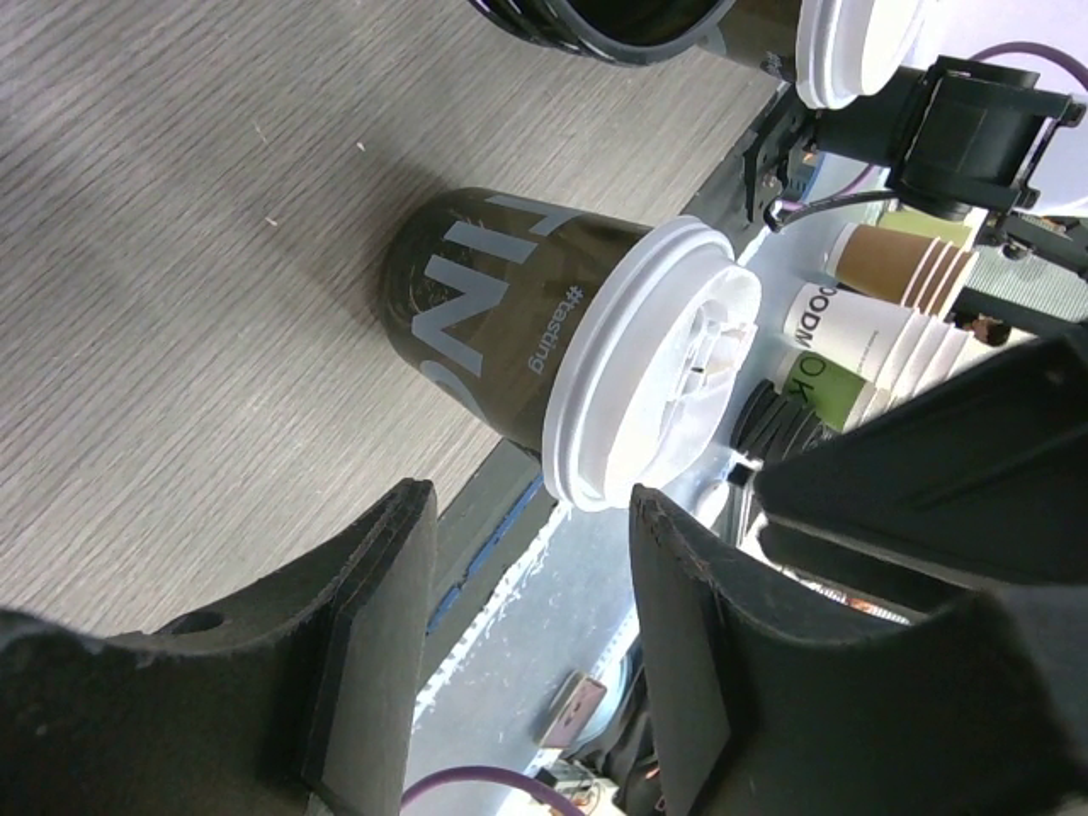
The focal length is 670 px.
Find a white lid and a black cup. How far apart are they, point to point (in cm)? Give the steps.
White lid: at (663, 339), depth ≈ 16.0 cm
Black cup: at (493, 276), depth ≈ 18.6 cm
Gap in the image plane ≈ 4.7 cm
Depth gap = 18.6 - 16.0 = 2.6 cm
Straight-line distance = sqrt(gap in the image plane^2 + depth gap^2) = sqrt(4.7^2 + 2.6^2) = 5.4 cm
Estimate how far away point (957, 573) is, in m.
0.149
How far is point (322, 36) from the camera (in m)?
0.167
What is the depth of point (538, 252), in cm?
18.1
